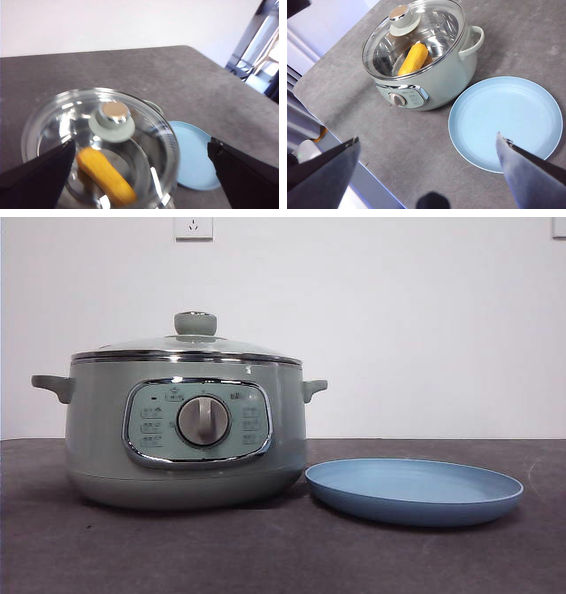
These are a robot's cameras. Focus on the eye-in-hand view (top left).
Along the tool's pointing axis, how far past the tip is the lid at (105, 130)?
roughly 147 millimetres

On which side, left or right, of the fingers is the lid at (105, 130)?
left

